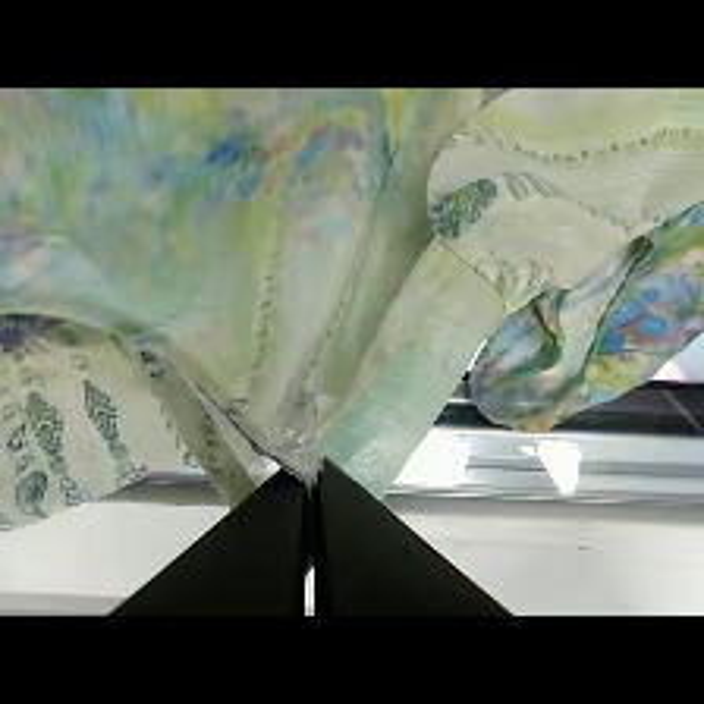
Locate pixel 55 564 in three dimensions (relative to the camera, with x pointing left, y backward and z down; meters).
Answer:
(0.131, -0.378, 0.092)

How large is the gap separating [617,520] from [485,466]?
2.90 inches

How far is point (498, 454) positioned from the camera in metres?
0.348

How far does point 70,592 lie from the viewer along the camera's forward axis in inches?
15.16

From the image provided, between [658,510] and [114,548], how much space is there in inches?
10.78

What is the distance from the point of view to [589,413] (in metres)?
0.340

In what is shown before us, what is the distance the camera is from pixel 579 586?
1.231 ft

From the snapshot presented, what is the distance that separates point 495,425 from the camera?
1.125ft

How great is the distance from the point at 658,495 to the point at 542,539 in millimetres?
59

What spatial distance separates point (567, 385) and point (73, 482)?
0.235 metres

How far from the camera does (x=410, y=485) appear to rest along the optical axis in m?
0.356

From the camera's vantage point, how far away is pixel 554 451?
1.138 feet

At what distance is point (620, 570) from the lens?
37.0cm

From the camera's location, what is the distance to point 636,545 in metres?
0.364

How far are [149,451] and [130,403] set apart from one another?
26mm

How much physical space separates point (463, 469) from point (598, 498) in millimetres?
69

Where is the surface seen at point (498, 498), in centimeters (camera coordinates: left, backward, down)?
(-9.5, -35.7, 5.4)

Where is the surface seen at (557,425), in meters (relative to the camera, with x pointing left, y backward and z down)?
(-0.119, -0.342, 0.018)
